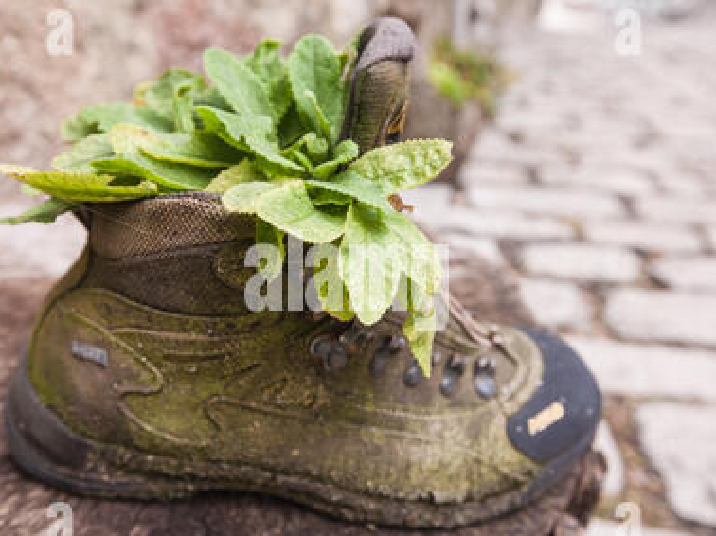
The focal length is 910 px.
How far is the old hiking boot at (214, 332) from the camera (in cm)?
43.3
